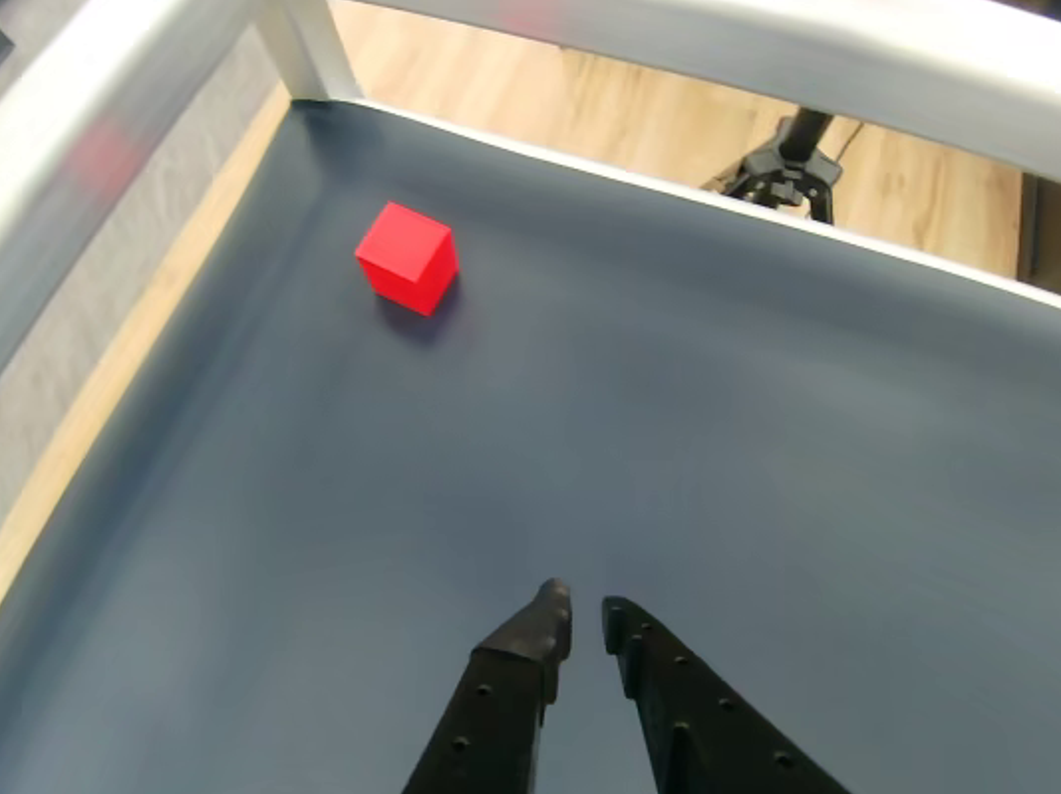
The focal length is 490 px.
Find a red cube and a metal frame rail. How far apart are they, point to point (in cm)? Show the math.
Red cube: at (408, 257), depth: about 20.3 cm
Metal frame rail: at (732, 34), depth: about 15.9 cm
Difference in the image plane: about 12.8 cm
Depth difference = 20.3 - 15.9 = 4.4 cm
Total distance = sqrt(difference in the image plane^2 + depth difference^2) = sqrt(12.8^2 + 4.4^2) = 13.5 cm
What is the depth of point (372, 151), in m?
0.25
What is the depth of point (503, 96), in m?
1.16
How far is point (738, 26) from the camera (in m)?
0.16
